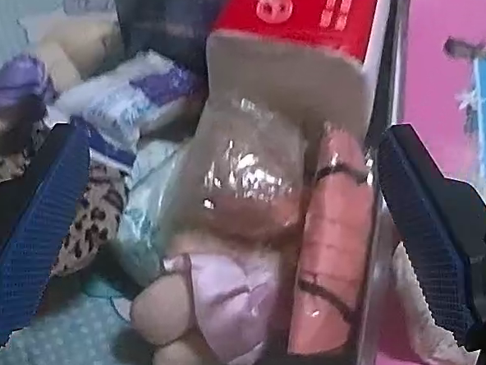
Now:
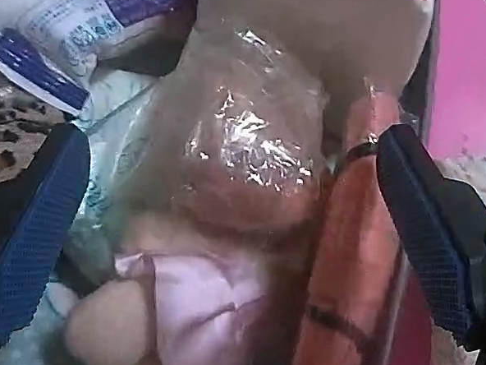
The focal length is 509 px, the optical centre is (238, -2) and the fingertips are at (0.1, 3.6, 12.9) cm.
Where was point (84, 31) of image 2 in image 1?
[129, 113]
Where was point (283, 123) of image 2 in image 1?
[272, 159]
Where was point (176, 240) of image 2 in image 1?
[204, 245]
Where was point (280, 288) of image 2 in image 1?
[282, 275]
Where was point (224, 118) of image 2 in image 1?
[229, 158]
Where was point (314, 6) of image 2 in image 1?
[288, 79]
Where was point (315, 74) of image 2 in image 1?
[296, 125]
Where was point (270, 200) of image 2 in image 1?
[265, 209]
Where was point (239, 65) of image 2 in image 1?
[238, 122]
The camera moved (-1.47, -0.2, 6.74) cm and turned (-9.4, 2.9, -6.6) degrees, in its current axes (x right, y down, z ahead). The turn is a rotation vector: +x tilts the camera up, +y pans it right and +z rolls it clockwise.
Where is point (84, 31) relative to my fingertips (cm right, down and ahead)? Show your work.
Same point in image 1: (129, 113)
Lens distortion: too large to triangulate
Depth ≈ 15.6 cm
Right of the camera ≈ -4.9 cm
Down from the camera ≈ 1.1 cm
From the fingertips = (right, down, depth) - fingertips = (-4.9, 1.1, 15.6) - (0.1, 3.6, 12.9) = (-5.0, -2.5, 2.7) cm
Between the fingers? no
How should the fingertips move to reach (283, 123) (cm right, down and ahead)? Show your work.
Same point in image 1: (272, 159)
Lens distortion: small
With the camera's turn undone = (272, 159) rotated by (9.4, -2.9, 6.6) degrees = (232, 72)
Parallax in x = 232 - 283 = -51 px
Pixels from centre = 232 - 238 = -6 px
Depth = (focal length · move right - pixels from centre · move ahead) / parallax = (509 · (-1.47) - (-6) · 6.74) / (-51) = (-748.23 - (-40.44)) / (-51) = -707.79 / (-51) = 13.9 cm
Right of the camera = (x - centre x) · depth / focal length = (283 - 238) · 13.9 / 509 = 1.2 cm
Down from the camera = (y - centre y) · depth / focal length = (123 - (-2)) · 13.9 / 509 = 3.4 cm
From the fingertips = (right, down, depth) - fingertips = (1.2, 3.4, 13.9) - (0.1, 3.6, 12.9) = (1.1, -0.2, 1.0) cm
Between the fingers? maybe
